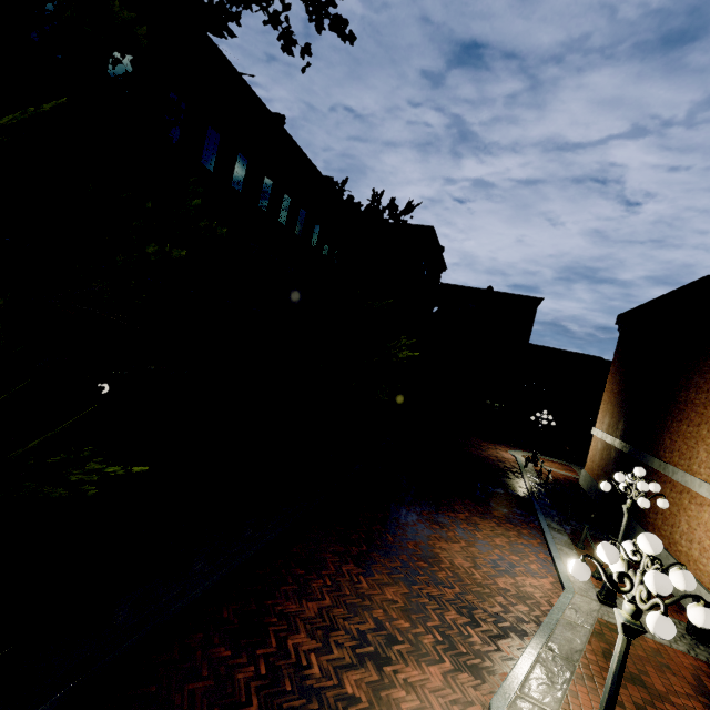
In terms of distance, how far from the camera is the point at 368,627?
692cm

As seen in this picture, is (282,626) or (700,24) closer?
(282,626)

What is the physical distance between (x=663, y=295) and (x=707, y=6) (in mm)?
107973

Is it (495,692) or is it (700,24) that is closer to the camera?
(495,692)

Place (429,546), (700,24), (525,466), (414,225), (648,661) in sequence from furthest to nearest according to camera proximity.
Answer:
(700,24) → (414,225) → (525,466) → (429,546) → (648,661)

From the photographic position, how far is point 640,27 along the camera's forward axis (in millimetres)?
79000

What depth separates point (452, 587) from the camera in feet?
28.8

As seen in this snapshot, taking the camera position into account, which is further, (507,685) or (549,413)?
(549,413)

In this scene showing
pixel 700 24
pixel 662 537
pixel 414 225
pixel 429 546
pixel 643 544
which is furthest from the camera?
pixel 700 24

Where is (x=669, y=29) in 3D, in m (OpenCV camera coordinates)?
(68.44, -70.85, 77.25)

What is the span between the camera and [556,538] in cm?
1272

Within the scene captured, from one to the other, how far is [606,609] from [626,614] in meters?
6.49

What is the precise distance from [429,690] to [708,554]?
949 cm

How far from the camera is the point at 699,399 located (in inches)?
471

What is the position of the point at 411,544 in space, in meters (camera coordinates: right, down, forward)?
(1.63, 5.51, 10.34)

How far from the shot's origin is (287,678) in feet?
18.2

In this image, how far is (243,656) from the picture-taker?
18.8 ft

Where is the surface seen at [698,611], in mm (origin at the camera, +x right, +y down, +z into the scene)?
(4005, 2995, 4141)

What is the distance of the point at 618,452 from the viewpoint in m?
17.3

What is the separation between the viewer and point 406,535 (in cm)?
1080

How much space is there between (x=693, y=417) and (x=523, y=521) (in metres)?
6.86

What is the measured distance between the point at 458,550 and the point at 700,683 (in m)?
5.27

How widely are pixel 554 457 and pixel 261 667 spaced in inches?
1144
